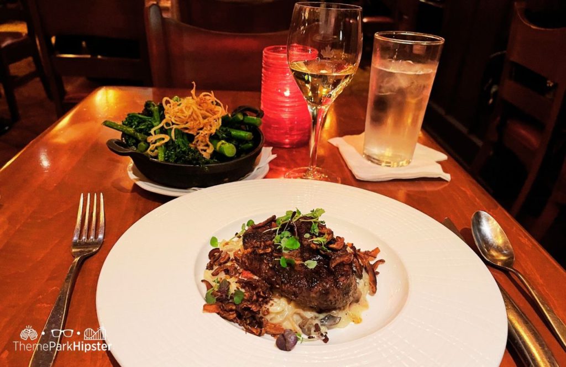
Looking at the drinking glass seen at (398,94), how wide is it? 6.2 centimeters
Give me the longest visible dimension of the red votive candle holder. 11.7 centimeters
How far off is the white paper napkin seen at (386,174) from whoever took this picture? 52.6 centimeters
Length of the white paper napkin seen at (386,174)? 13.5 centimeters
